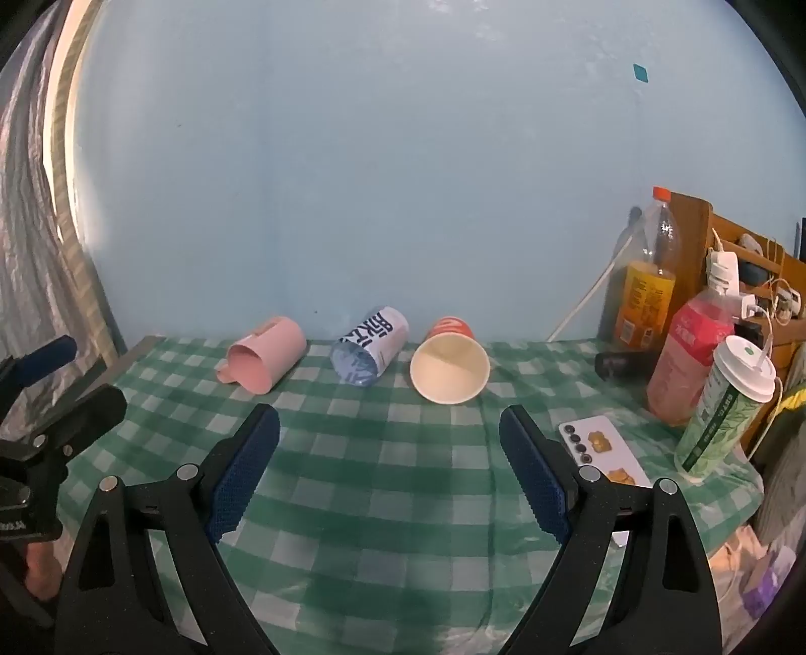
- What's the distance from my viewpoint to the pink mug?
- roughly 35.0cm
- What's the distance from my viewpoint to the orange paper cup near (449, 369)?
- roughly 38.5cm
- Does the orange paper cup near (449, 369) measure wider than 7cm across?
- yes
